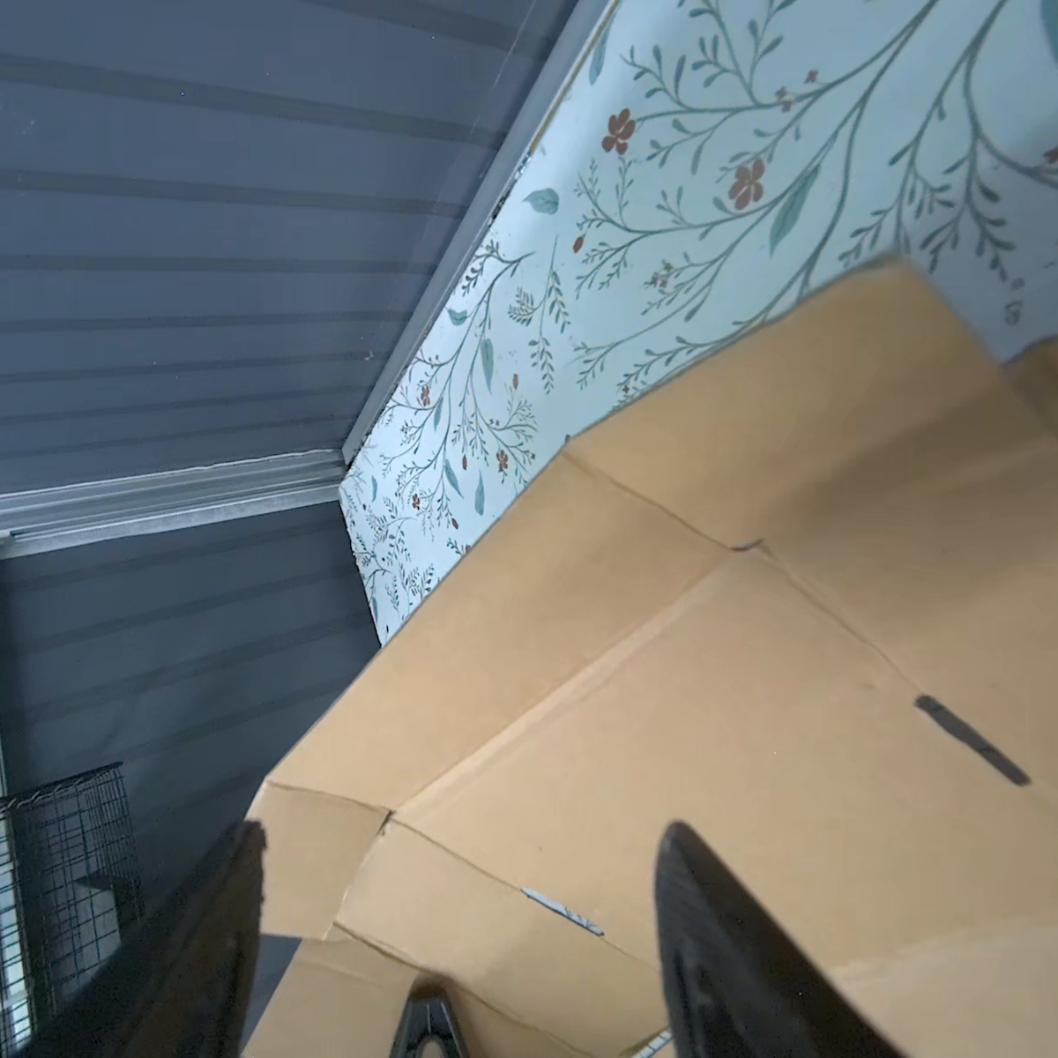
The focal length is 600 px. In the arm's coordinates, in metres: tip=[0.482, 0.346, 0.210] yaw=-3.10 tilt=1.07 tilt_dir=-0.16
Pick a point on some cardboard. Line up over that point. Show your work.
Cardboard: at (750, 714)
Spot straight below the gripper: (819, 676)
Offset right in the picture ≈ -0.012 m
Offset up in the picture ≈ -0.016 m
Picture right, in the arm's axes = (cos(yaw), sin(yaw)) = (cos(-3.10), sin(-3.10)) = (-0.999, -0.042)
Picture up, in the arm's axes = (-sin(yaw), cos(yaw)) = (0.042, -0.999)
Move = offset right × picture right + offset up × picture up = -0.012 × (-0.999, -0.042) + (-0.016) × (0.042, -0.999) = (0.011, 0.016) m
New position = tip + move = (0.482, 0.346) + (0.011, 0.016) = (0.493, 0.362) m
Length of the move = √(0.011² + 0.016²) = 0.019 m
Lined up to begin with (within 0.02 m)? 0.019 < 0.02, so yes
